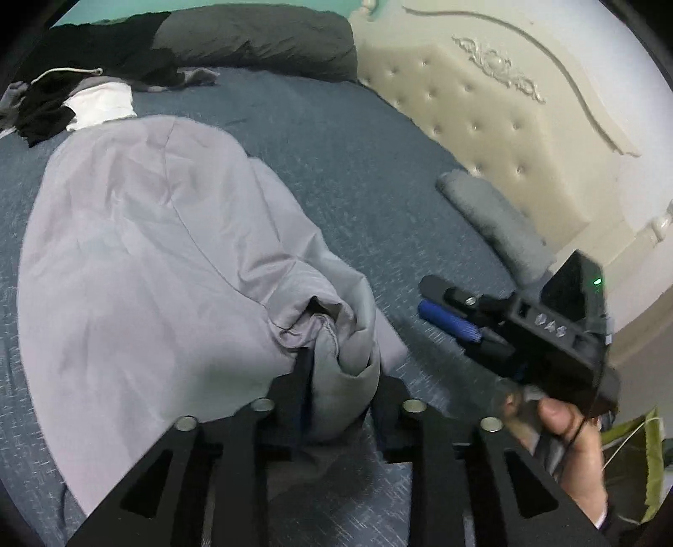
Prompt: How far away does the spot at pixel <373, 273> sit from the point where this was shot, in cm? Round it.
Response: The spot at pixel <373, 273> sits about 30 cm away.

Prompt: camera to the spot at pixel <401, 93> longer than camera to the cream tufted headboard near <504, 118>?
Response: yes

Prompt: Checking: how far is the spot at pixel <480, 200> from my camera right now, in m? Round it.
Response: Approximately 0.45 m.

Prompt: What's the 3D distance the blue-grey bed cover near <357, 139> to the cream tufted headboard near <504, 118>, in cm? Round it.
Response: It's about 48 cm.

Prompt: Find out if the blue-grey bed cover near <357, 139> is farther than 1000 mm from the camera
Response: no

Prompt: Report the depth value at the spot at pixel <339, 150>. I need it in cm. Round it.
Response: Depth: 44 cm.

